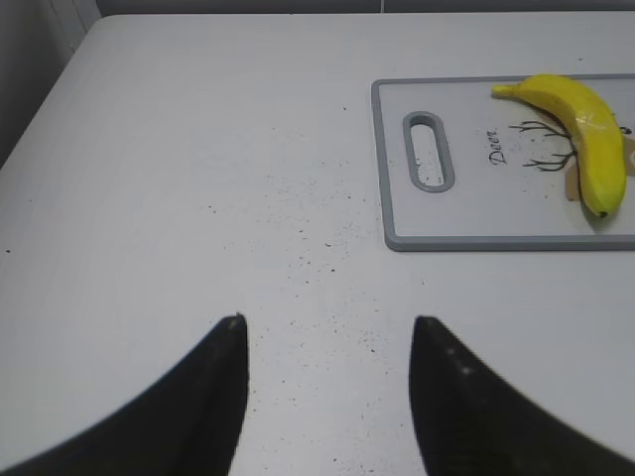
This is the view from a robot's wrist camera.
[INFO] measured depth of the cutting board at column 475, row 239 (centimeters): 40.3
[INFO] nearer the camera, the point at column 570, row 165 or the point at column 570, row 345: point at column 570, row 345
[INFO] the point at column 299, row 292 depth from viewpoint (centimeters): 38.4
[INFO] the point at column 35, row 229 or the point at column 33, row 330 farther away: point at column 35, row 229
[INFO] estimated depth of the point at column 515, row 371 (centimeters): 34.0
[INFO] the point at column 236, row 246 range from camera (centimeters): 41.4
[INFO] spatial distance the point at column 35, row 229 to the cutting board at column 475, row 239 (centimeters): 37.9
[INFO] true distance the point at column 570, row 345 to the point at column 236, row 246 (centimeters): 26.6
